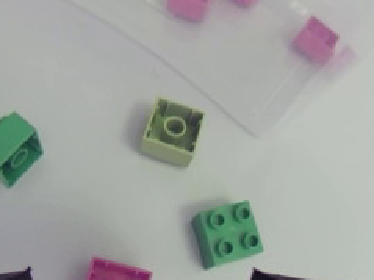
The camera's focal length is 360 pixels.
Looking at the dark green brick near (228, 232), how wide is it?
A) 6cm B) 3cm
B
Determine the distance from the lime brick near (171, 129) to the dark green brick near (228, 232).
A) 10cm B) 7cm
B
